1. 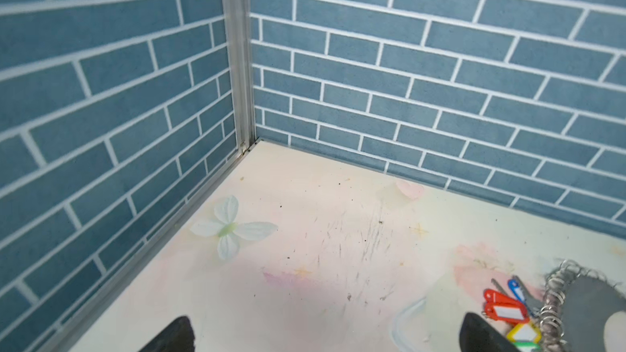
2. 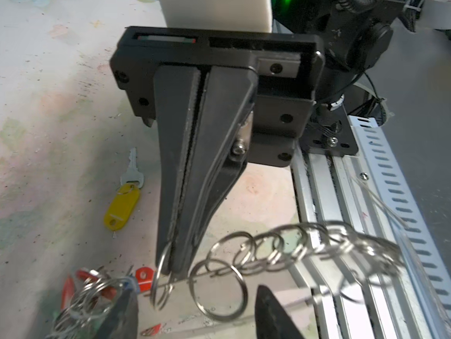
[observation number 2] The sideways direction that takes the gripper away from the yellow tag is right.
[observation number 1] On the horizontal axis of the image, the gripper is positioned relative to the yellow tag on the left.
